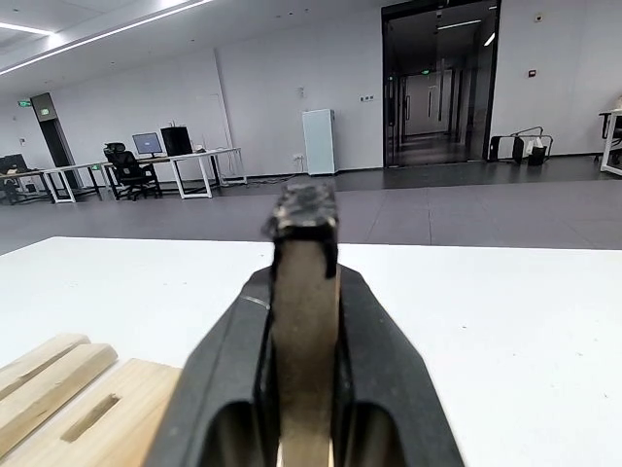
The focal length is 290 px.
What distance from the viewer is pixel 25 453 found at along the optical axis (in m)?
0.171

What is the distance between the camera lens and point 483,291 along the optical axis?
11.74 inches

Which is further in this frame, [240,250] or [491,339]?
[240,250]

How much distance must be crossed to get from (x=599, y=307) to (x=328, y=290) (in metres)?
0.322

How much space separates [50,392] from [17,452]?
4.4 cm

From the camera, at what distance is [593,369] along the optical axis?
20.2 centimetres

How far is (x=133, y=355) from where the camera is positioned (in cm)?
27.1

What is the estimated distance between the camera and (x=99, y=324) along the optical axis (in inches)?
12.89

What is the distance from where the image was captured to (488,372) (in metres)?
0.210

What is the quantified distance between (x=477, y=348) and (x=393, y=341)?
21.4 cm

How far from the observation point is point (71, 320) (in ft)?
1.120

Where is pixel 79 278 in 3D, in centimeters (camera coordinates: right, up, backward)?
(-35.3, -4.3, -45.3)

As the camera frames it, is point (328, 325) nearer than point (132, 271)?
Yes

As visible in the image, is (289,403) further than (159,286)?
No

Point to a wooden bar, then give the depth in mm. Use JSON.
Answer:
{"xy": [303, 322], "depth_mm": 61}

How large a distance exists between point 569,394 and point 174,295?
15.16 inches

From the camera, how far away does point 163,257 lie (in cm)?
49.4

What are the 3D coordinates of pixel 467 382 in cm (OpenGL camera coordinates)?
(11.0, -9.2, -20.4)
